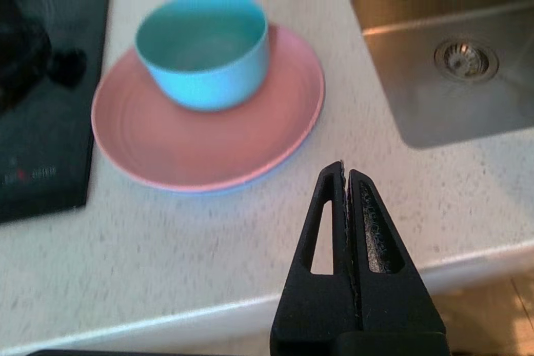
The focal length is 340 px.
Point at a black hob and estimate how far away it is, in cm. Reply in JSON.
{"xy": [27, 133], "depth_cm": 32.3}
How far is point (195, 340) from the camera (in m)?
0.295
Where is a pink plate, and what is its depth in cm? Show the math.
Position in the image: (160, 149)
Edges: (94, 131), (324, 94)
Apparent size = √((324 − 94)² + (131 − 94)²) = 233 px
True size ≈ 19.2 cm
Depth = focal length × true size ÷ apparent size = 340 × 19.2 ÷ 233 = 28.0 cm
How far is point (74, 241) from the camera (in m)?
0.282
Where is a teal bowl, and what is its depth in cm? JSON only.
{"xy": [203, 51], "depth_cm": 32.9}
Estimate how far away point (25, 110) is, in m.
0.333
